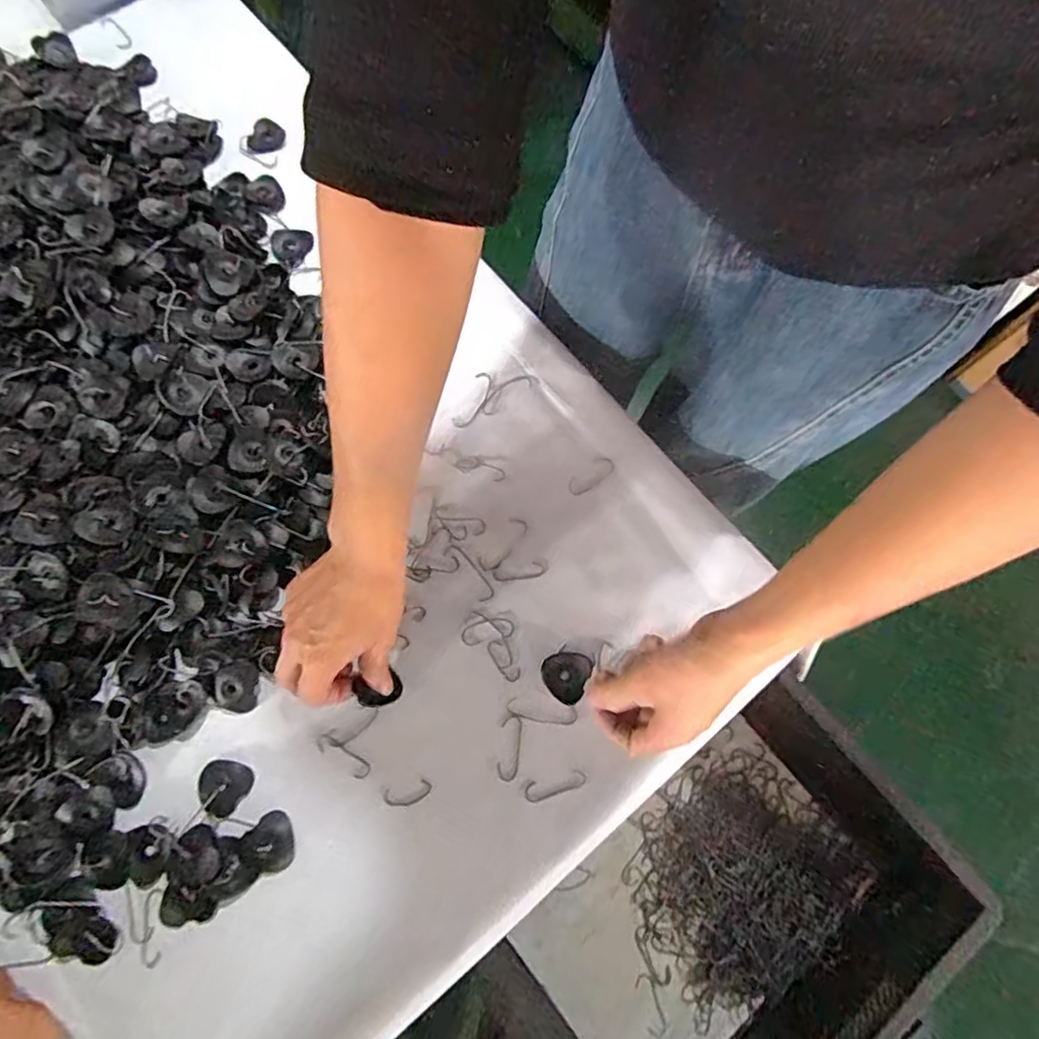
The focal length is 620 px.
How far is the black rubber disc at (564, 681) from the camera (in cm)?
45.0
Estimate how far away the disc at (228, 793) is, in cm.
42.2
